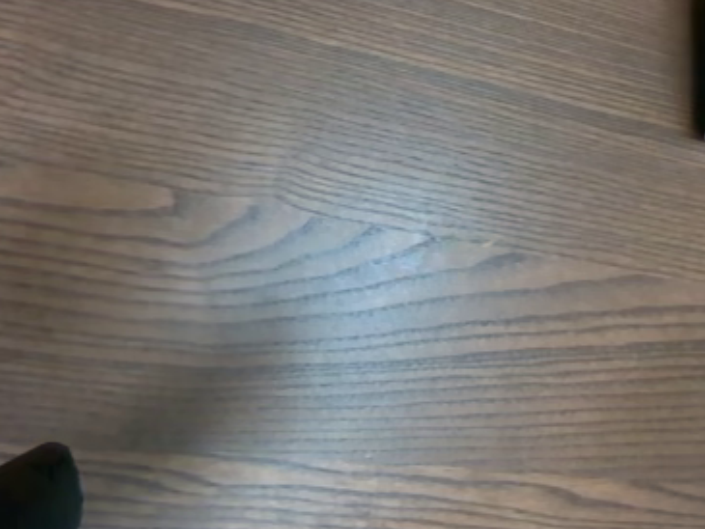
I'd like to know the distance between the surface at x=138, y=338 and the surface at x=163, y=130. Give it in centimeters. Close to 9.9 cm.
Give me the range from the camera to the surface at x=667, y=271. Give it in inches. Its depth is about 14.5 in.
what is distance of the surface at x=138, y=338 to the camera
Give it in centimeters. 29.8 cm or so.
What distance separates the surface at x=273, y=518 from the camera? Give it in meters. Looks like 0.307 m.
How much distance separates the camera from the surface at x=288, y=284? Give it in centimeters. Around 31.5 cm.
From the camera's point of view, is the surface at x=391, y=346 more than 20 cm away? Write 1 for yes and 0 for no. 1
